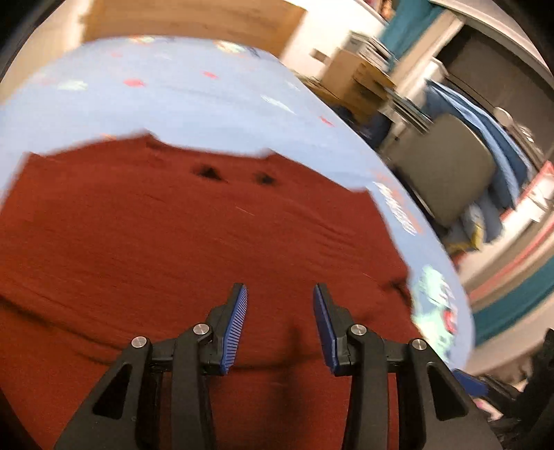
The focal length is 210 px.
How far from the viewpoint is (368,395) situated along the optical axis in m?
0.046

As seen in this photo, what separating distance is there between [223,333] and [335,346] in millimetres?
44

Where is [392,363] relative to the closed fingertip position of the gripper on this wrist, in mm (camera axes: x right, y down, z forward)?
(43, 14, -68)

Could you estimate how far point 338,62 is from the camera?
1423 millimetres

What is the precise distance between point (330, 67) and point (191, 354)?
221.6cm

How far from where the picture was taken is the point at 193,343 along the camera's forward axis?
0.068 meters

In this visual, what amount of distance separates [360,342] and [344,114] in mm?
1987

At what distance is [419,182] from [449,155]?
0.219 m

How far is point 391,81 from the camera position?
4.541ft

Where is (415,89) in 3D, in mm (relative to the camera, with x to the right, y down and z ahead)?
(1272, -1366, 1361)

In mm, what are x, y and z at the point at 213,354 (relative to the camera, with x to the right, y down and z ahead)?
(-24, 44, 68)

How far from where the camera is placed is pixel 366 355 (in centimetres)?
6.2

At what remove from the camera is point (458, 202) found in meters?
0.689

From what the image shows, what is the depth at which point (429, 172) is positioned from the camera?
2.654ft

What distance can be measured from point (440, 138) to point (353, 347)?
1.103 meters

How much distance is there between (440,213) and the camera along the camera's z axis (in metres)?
0.776

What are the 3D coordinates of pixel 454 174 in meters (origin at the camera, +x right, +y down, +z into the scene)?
(0.780, -0.271, 0.697)

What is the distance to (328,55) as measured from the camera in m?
1.451

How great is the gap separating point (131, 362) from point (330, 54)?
2290 mm
